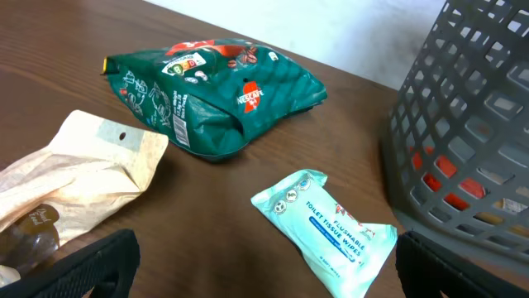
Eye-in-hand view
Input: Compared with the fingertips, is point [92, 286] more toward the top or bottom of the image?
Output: Point [92, 286] is nearer the bottom of the image than the fingertips.
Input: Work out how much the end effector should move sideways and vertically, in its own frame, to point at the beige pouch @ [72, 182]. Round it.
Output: Go 14 cm left and 3 cm down.
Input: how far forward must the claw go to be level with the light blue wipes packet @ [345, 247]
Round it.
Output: Roughly 9 cm.
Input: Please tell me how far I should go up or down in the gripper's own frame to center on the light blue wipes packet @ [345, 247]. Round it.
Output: It's 10 cm down in the gripper's frame.
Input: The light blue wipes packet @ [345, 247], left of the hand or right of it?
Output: Right.
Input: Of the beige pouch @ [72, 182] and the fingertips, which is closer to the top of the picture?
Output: The beige pouch @ [72, 182] is nearer the top of the picture than the fingertips.
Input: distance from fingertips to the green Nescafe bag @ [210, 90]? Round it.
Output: About 21 cm straight-line.
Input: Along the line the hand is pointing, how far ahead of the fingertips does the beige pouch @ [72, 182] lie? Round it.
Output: Something like 9 cm.
